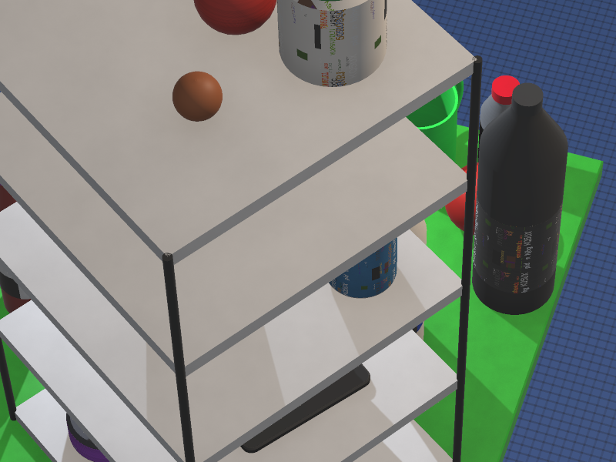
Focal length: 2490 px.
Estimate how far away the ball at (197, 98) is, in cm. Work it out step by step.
Physical size ~ 3.9 cm
Endpoints: (197, 71), (197, 121)
Apparent size = 121 - 71 = 50 px
Depth = focal length * physical size / apparent size = 2490 * 3.9 / 50 = 194.2 cm
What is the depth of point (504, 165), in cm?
245.1
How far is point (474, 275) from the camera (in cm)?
263.7
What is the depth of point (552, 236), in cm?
255.2
